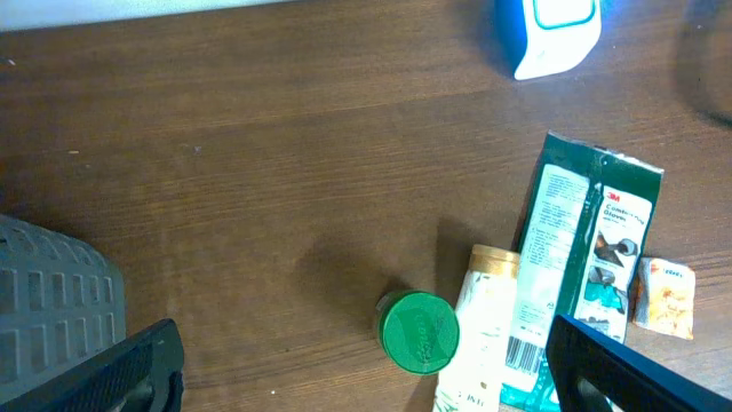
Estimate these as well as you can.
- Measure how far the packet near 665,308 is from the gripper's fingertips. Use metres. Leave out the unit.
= 0.436
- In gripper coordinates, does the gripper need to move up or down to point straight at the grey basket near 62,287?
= down
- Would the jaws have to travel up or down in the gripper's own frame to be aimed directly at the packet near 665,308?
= down
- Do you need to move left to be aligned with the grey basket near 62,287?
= Yes.
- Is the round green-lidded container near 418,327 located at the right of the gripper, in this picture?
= Yes.
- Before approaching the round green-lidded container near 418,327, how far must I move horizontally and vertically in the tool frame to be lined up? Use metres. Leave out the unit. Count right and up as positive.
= [0.043, -0.154]
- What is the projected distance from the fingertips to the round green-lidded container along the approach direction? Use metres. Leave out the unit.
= 0.162
